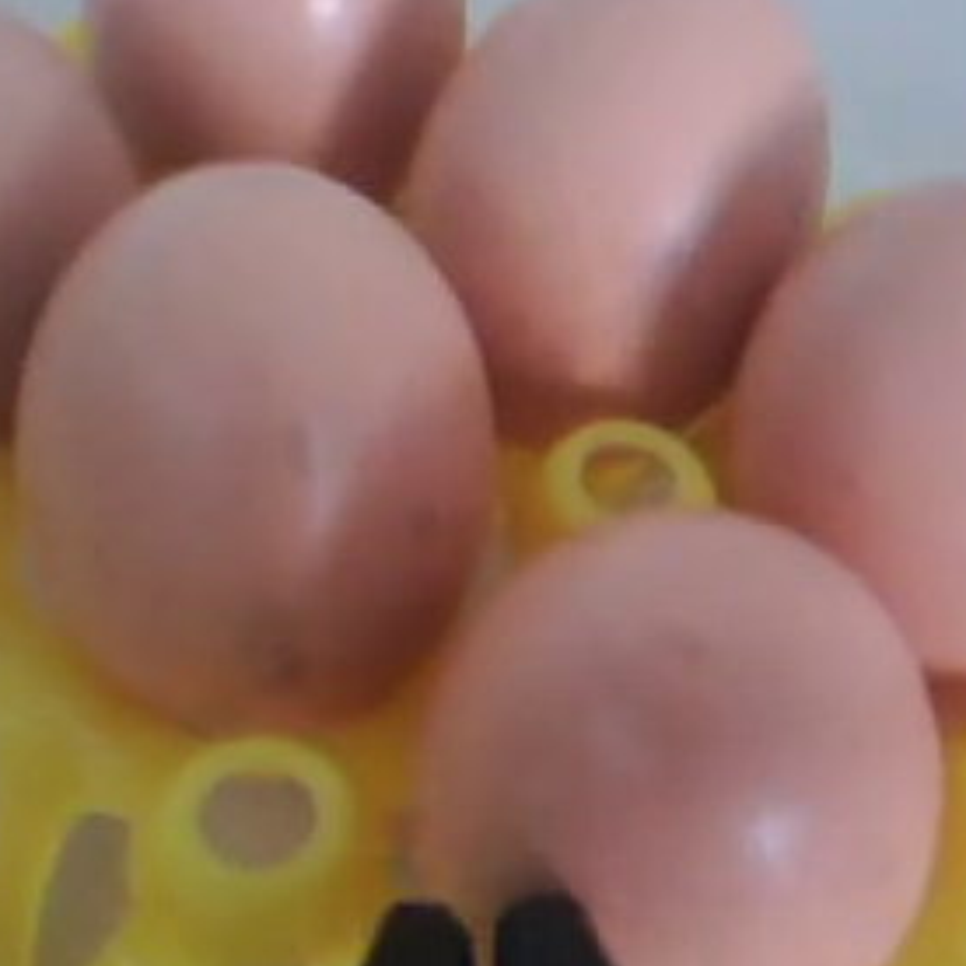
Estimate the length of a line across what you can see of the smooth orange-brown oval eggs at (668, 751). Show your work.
True size ≈ 4.2 cm
Edge pixels: (476, 619), (911, 919)
Size in the image = √((911 - 476)² + (919 - 619)²) = 528 px
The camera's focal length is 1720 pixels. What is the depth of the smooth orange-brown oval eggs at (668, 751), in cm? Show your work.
Depth = focal length × true size / size in the image = 1720 × 4.2 / 528 = 13.7 cm
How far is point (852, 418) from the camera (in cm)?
15.0
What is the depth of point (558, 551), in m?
0.14
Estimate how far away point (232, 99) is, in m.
0.18
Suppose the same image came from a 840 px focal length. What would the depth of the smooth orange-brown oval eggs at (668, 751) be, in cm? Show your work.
Depth = focal length × true size / size in the image = 840 × 4.2 / 528 = 6.7 cm
